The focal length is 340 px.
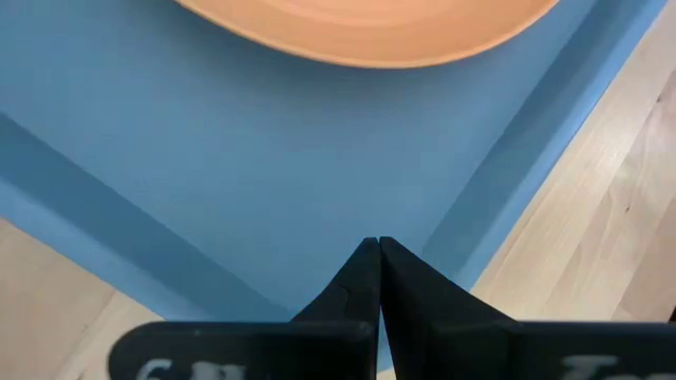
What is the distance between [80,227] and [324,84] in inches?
4.19

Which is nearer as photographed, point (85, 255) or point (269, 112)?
point (85, 255)

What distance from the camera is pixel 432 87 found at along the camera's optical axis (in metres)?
0.164

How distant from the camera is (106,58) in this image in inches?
5.04

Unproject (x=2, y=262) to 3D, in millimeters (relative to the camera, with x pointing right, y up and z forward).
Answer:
(-122, -25, 123)

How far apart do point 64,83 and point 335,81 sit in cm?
10.3

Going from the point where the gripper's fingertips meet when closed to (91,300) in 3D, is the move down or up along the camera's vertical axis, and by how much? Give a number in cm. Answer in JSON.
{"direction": "down", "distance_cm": 2.2}

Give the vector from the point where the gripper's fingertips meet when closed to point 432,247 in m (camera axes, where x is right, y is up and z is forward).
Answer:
(0.035, -0.007, 0.057)

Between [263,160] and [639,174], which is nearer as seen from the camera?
[263,160]

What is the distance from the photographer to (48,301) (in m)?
0.127

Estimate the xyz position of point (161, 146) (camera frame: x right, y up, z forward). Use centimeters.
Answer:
(-7.1, 1.9, 13.5)

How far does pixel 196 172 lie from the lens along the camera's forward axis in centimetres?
13.9

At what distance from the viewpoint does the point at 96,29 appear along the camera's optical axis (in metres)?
0.126

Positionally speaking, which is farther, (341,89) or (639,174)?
(639,174)

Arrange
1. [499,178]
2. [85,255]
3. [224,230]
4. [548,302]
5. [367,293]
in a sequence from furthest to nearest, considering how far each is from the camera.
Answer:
1. [548,302]
2. [499,178]
3. [224,230]
4. [85,255]
5. [367,293]

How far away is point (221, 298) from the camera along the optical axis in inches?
5.31

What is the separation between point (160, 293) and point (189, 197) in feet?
0.127

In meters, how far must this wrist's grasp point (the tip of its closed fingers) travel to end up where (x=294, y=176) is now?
0.057

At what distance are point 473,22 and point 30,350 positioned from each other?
22.4 cm

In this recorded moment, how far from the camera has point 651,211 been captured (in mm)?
212

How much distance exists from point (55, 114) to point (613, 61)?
248 mm

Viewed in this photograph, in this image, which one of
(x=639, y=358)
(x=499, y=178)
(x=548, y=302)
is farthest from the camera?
(x=548, y=302)

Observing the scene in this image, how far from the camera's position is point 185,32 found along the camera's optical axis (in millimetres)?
134

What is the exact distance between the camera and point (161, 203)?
136 millimetres

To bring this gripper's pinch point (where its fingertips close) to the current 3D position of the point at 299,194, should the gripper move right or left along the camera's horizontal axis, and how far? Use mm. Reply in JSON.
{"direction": "left", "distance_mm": 28}

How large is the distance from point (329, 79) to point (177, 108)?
6.4 centimetres

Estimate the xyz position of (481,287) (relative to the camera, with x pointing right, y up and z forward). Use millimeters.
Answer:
(74, -49, 179)
